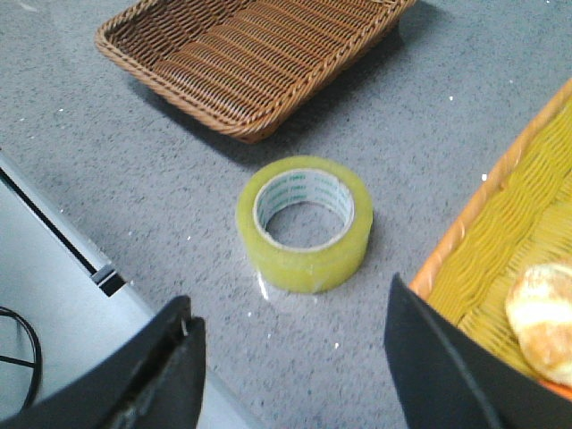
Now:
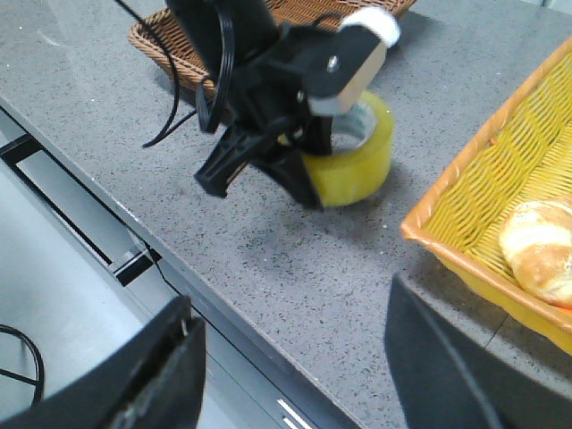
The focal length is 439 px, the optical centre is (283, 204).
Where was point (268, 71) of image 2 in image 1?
moved
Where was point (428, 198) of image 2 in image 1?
[429, 267]
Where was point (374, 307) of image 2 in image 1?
[366, 377]
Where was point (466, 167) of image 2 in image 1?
[472, 223]
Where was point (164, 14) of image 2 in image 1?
[135, 11]
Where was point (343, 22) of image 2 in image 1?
moved
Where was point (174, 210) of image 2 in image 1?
[150, 251]
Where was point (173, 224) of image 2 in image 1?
[149, 269]
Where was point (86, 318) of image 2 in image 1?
[80, 300]
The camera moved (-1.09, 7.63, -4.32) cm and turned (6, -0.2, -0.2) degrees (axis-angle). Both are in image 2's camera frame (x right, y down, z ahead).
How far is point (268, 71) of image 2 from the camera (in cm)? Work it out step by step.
Match in image 1: it moved, so can't triangulate
Depth ≈ 26.9 cm
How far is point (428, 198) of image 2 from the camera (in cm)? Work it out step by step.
Match in image 1: (429, 267)
Lens distortion: small
Without the rotation = (429, 267) rotated by (-6, 0.2, 0.2) degrees = (433, 315)
Parallax in y = 315 - 198 = 117 px
Pixels from centre = 315 - 204 = 111 px
Depth = (focal length * move down - pixels from centre * move ahead) / parallax = (439 * 7.63 - 111 * (-4.32)) / 117 = (3349.57 - (-479.52)) / 117 = 3829.09 / 117 = 32.7 cm
